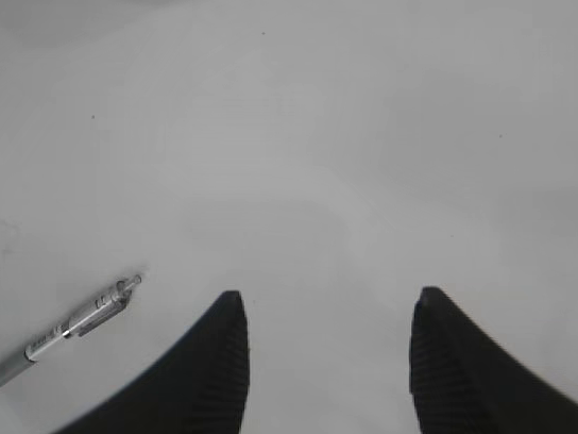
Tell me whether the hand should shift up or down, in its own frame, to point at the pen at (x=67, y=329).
down
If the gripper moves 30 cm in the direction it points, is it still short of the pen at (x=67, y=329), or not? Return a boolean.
false
